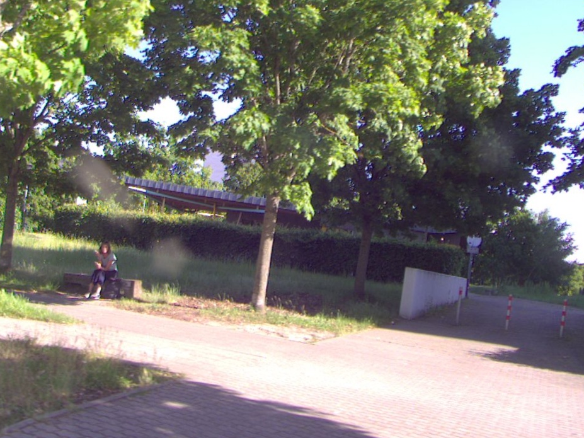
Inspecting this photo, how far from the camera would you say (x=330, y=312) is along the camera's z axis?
52.4ft

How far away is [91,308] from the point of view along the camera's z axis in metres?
11.5

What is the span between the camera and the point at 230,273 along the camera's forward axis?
23920mm

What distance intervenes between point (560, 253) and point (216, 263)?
64.2 m

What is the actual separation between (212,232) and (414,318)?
14.8 m

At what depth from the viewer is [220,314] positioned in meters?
12.4

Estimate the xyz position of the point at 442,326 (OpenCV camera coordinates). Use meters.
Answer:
(3.87, 2.70, 16.34)

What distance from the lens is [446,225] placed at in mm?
20506

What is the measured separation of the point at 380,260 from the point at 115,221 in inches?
564

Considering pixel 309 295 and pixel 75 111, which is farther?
pixel 309 295

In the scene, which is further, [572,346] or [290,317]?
[572,346]

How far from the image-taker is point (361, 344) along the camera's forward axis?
11.0 metres

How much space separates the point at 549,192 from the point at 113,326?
12.2 meters

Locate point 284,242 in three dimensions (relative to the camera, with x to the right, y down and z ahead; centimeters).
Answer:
(-40, 107, 2905)

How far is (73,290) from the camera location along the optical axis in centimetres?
1444

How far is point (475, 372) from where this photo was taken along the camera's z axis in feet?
31.1

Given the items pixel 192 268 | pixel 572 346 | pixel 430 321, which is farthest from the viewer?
pixel 192 268

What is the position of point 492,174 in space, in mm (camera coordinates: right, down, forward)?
(5746, -1220, 18643)

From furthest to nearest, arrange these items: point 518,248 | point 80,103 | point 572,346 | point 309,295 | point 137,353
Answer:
point 518,248
point 309,295
point 80,103
point 572,346
point 137,353

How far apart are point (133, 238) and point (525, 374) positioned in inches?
998

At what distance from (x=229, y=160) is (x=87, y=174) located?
13.3 feet

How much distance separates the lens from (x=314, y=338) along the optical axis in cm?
1111

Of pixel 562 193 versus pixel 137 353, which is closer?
pixel 137 353
